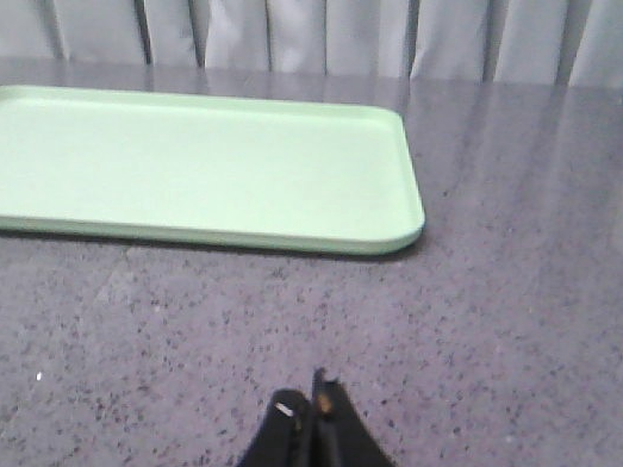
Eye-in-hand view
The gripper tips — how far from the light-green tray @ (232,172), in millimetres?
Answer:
322 millimetres.
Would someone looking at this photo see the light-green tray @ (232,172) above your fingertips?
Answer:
Yes.
